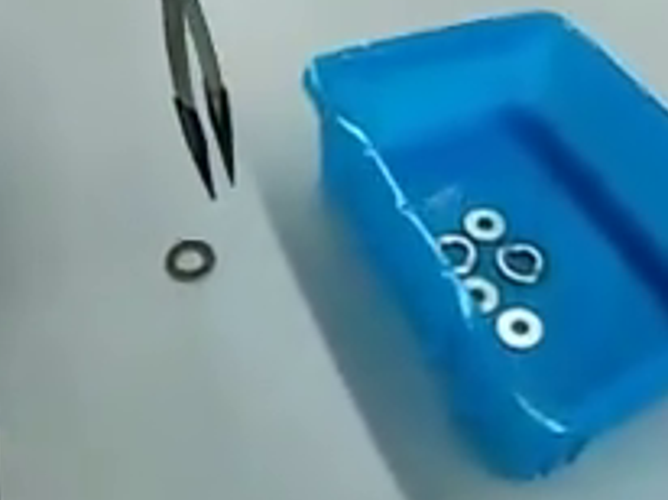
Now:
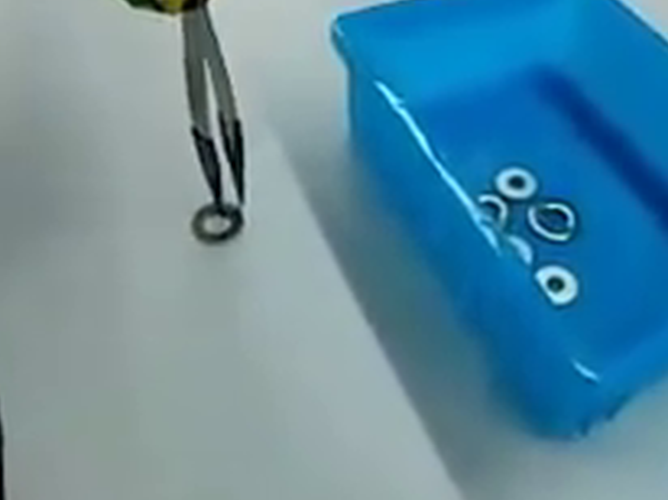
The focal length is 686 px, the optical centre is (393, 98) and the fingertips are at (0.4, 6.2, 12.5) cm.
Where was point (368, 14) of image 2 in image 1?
[344, 56]
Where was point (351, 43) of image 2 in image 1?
[325, 87]
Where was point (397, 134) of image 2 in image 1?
[368, 176]
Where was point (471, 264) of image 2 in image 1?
[437, 307]
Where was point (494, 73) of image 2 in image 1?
[468, 113]
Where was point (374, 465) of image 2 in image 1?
out of view
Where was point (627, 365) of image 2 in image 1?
[590, 408]
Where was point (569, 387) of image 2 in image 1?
[529, 432]
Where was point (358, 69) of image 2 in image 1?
[330, 113]
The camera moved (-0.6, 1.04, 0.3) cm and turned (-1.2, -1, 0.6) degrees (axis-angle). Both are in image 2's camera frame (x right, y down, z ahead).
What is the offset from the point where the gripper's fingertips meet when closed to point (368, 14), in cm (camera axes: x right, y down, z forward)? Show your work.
Same point in image 1: (344, 56)
Lens distortion: small
Without the rotation = (344, 56) rotated by (1.2, 1, -0.6) degrees = (355, 42)
Parallax in y = 42 - 14 = 28 px
Pixels from centre = 42 - 98 = -56 px
Depth = (focal length * move down - pixels from centre * move ahead) / parallax = (686 * 1.04 - (-56) * 0.3) / 28 = (713.44 - (-16.8)) / 28 = 730.24 / 28 = 26.1 cm
Right of the camera = (x - centre x) * depth / focal length = (368 - 393) * 26.1 / 686 = -1.0 cm
Down from the camera = (y - centre y) * depth / focal length = (14 - 98) * 26.1 / 686 = -3.2 cm
Offset = (right, down, depth) - fingertips = (-1.0, -3.2, 26.1) - (0.4, 6.2, 12.5) = (-1.4, -9.4, 13.6) cm
Would closing now pinch that exact spot? no
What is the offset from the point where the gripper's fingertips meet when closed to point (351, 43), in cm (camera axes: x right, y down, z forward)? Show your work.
Same point in image 1: (325, 87)
Lens distortion: small
Without the rotation = (325, 87) rotated by (1.2, 1, -0.6) degrees = (337, 73)
Parallax in y = 73 - 43 = 30 px
Pixels from centre = 73 - 98 = -25 px
Depth = (focal length * move down - pixels from centre * move ahead) / parallax = (686 * 1.04 - (-25) * 0.3) / 30 = (713.44 - (-7.5)) / 30 = 720.94 / 30 = 24.0 cm
Right of the camera = (x - centre x) * depth / focal length = (351 - 393) * 24.0 / 686 = -1.5 cm
Down from the camera = (y - centre y) * depth / focal length = (43 - 98) * 24.0 / 686 = -1.9 cm
Offset = (right, down, depth) - fingertips = (-1.5, -1.9, 24.0) - (0.4, 6.2, 12.5) = (-1.9, -8.1, 11.5) cm
Would closing now pinch that exact spot? no
